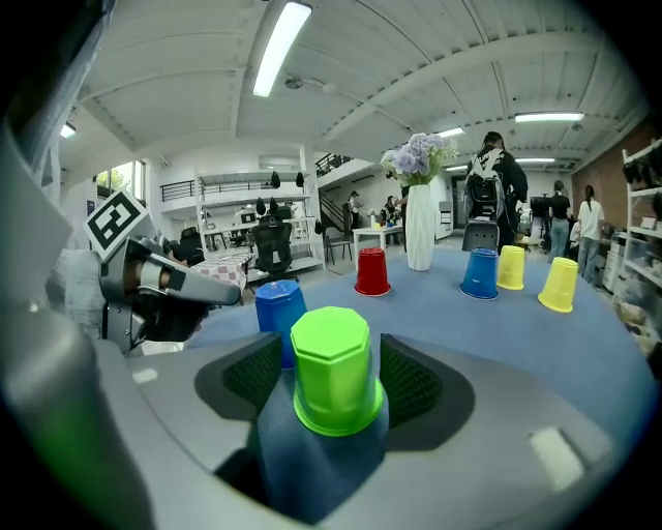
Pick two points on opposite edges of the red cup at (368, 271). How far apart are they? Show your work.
True size ~ 5.2 cm
Opposite edges: (358, 271), (386, 271)
Apparent size = 386 - 358 = 28 px
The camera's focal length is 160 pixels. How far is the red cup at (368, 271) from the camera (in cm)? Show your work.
Distance = focal length * true size / apparent size = 160 * 5.2 / 28 = 29.7 cm
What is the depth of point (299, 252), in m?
3.788
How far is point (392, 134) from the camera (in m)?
2.977
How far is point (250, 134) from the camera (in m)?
2.344
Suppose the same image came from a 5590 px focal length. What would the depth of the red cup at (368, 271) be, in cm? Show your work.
Distance = focal length * true size / apparent size = 5590 * 5.2 / 28 = 1038.1 cm
